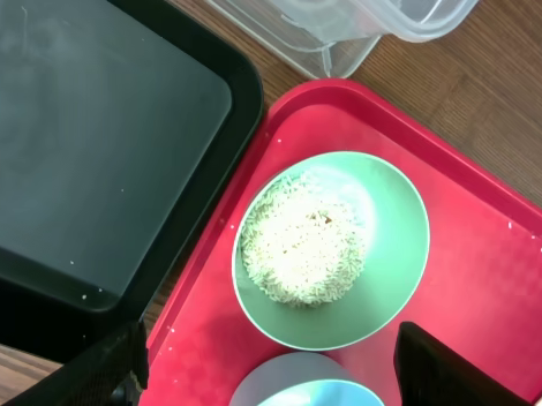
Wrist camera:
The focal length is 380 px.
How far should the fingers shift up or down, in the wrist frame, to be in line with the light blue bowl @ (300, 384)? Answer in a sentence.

Nudge it 0.126 meters down.

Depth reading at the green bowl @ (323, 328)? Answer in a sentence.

It's 0.241 meters away.

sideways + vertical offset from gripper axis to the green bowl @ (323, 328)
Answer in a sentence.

Move the gripper 0.033 meters to the right and 0.103 meters down.

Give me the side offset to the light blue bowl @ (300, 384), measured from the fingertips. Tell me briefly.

Looks like 0.017 meters to the right.

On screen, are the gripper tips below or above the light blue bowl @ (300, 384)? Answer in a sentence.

The gripper tips appear above the light blue bowl @ (300, 384) in the frame.

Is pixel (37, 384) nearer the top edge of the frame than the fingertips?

No.

